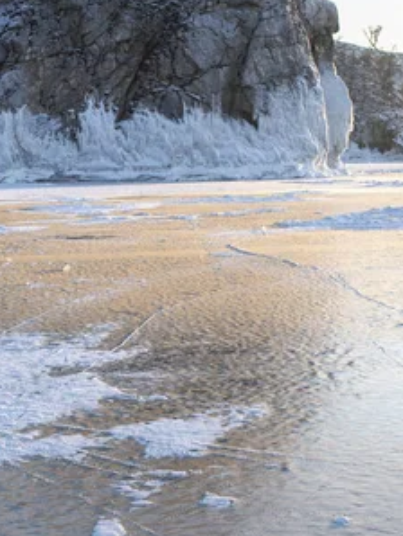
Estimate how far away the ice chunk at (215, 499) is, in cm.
330.1
